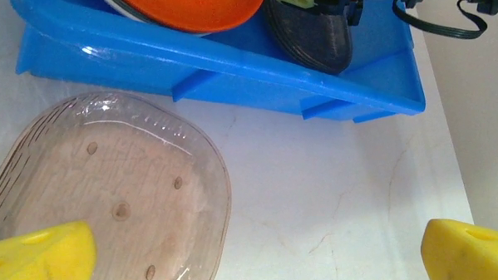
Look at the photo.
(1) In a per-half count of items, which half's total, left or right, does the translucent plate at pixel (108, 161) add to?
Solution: Left.
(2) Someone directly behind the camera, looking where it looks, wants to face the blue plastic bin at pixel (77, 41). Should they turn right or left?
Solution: Left.
